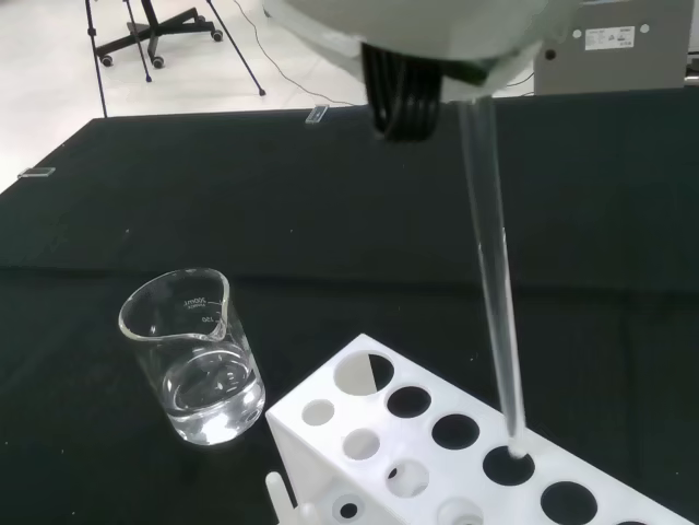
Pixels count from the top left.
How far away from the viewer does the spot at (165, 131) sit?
0.875 m
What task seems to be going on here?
A clear rod or tube seems to be being placed into, or taken out of, a hole in the rack.
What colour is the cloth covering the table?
The cloth covering the table is black.
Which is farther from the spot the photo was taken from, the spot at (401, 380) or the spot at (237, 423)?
the spot at (237, 423)
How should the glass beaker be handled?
Grip it gently around its sides and keep it upright so the glass doesn't break and the liquid doesn't spill.
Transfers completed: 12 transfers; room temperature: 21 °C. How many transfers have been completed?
12 transfers have been completed.
